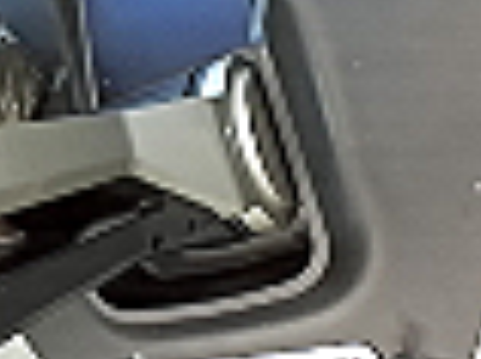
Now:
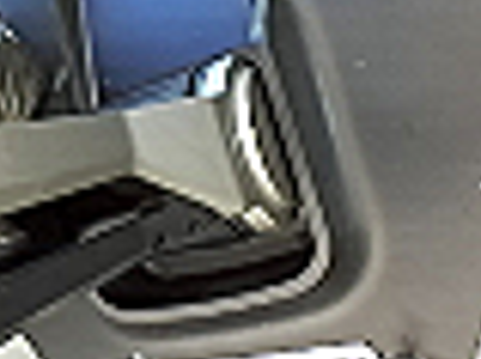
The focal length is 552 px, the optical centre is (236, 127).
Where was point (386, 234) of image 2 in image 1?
[385, 234]
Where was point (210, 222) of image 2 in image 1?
[208, 222]
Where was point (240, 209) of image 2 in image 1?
[238, 210]
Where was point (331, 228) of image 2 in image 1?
[331, 230]
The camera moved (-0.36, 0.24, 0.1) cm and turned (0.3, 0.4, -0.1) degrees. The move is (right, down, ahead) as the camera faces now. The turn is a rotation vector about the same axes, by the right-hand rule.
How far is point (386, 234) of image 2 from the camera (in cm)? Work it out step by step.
In image 1: (385, 234)
Lens distortion: small
Without the rotation = (385, 234) rotated by (-0.3, -0.4, 0.1) degrees = (381, 237)
Parallax in x = 381 − 386 = -5 px, too small to triangulate
Depth ≈ 38.0 cm
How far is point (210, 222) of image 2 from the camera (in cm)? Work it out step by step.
In image 1: (208, 222)
Lens distortion: small
Without the rotation = (208, 222) rotated by (-0.3, -0.4, 0.1) degrees = (204, 225)
Parallax in x = 204 − 210 = -6 px, too small to triangulate
Depth ≈ 32.3 cm
